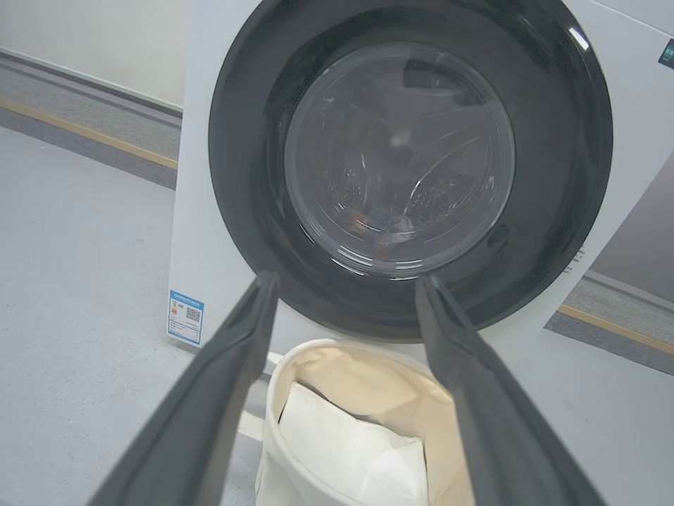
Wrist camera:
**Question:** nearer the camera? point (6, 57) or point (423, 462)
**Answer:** Point (423, 462), it seems.

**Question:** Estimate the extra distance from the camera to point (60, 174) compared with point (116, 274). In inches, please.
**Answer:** Just about 11.6 inches.

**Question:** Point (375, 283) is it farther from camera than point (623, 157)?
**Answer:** yes

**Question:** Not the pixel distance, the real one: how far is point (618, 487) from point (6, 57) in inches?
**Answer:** ~102.4 inches

